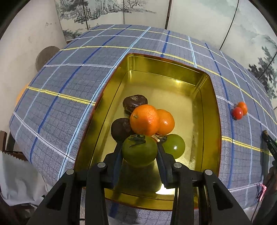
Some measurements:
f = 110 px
Query: What distance separates the gold tin near 210,110 from the camera?
Result: 159 mm
Query: Distance between the gold tin near 210,110 and the green persimmon near 139,150 please
Result: 148 mm
Query: how wide the green persimmon near 139,150 is?
Result: 35 mm
Query: How far does the camera sit from the green persimmon near 139,150?
Result: 96 mm
